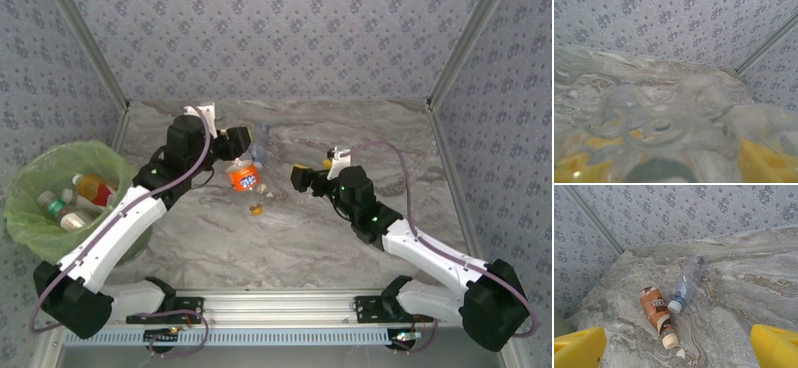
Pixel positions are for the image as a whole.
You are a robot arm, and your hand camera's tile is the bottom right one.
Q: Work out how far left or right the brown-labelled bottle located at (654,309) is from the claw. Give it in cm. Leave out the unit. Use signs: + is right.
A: -5.1
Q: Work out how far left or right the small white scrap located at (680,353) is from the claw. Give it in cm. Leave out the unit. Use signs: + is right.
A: 0.8
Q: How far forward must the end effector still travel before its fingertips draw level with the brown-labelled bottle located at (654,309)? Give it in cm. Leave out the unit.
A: 21.4
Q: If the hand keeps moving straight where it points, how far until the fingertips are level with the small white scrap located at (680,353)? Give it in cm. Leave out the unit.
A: 14.1
